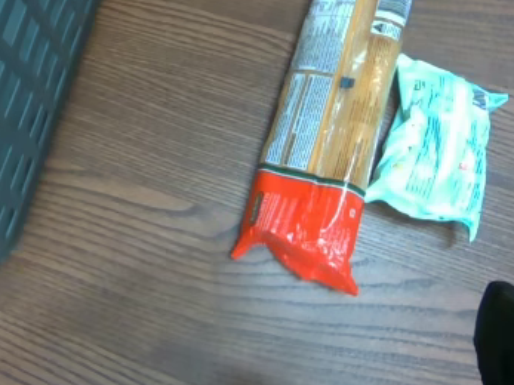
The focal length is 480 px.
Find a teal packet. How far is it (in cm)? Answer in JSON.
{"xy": [428, 181], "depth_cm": 33.4}
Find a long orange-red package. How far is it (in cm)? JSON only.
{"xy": [307, 196], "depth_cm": 32.9}
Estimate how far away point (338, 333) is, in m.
0.34
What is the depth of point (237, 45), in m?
0.41
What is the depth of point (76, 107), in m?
0.40
